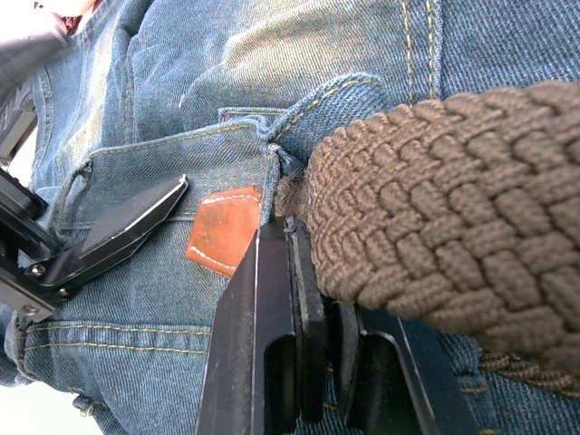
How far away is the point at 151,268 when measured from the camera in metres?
0.130

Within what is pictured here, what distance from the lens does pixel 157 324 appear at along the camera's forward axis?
0.121 meters

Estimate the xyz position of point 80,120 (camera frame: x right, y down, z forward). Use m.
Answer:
(-0.154, -0.069, 0.259)

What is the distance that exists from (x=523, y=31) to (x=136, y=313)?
0.144 m

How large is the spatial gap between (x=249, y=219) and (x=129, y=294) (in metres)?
0.059

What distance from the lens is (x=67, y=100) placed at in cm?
30.4

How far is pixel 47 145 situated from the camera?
31.2 centimetres

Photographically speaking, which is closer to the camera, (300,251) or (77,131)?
(300,251)

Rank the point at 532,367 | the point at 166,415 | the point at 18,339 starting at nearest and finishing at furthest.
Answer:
the point at 532,367 < the point at 166,415 < the point at 18,339

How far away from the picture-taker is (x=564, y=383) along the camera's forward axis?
67 millimetres

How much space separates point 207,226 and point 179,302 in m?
0.027

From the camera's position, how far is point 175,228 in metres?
0.132

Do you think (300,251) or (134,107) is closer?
(300,251)

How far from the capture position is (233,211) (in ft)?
0.380

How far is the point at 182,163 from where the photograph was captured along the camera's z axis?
0.462 ft

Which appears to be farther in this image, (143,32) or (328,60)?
(143,32)

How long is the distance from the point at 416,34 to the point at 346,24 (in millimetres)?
24

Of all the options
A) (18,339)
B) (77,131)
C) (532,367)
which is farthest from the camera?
(77,131)

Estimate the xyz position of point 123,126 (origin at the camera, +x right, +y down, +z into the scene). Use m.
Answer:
(-0.083, -0.044, 0.177)

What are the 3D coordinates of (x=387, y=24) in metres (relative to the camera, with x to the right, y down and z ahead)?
(0.028, -0.055, 0.101)

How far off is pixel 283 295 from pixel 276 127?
56 millimetres

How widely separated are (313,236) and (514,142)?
37mm

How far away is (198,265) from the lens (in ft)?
0.391
